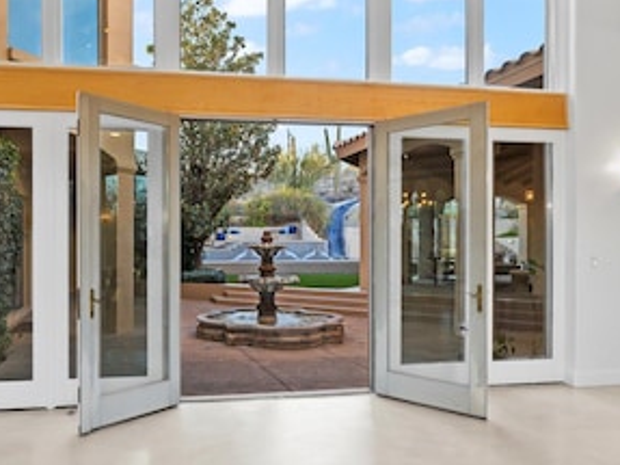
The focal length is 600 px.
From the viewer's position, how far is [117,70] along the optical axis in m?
4.75

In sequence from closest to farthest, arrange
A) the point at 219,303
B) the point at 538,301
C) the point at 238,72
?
the point at 238,72 < the point at 538,301 < the point at 219,303

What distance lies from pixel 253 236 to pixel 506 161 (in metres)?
10.2

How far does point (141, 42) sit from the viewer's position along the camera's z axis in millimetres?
4900

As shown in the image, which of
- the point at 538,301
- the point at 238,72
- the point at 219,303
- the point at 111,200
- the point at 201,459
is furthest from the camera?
the point at 219,303

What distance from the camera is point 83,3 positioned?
15.7 ft

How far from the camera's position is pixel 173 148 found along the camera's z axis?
480 centimetres

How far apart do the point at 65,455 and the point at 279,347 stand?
4.19 meters

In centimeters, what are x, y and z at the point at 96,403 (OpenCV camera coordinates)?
(-155, 124, 413)

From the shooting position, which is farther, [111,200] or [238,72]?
[238,72]

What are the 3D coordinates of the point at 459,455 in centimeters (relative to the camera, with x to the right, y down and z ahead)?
(90, 141, 410)

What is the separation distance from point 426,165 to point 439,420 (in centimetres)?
207

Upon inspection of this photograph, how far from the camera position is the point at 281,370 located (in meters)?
6.38

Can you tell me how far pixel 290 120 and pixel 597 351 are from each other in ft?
11.8

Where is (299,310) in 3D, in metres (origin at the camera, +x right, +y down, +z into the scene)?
(-0.25, 1.27, 10.02)

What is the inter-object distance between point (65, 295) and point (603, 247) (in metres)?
4.92

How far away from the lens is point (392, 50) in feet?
18.6

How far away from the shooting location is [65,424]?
421cm

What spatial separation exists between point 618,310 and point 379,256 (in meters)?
2.42

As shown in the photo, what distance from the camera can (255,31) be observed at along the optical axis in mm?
5324

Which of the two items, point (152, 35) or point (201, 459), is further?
point (152, 35)

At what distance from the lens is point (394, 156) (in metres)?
5.46

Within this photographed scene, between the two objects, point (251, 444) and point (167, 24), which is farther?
point (167, 24)
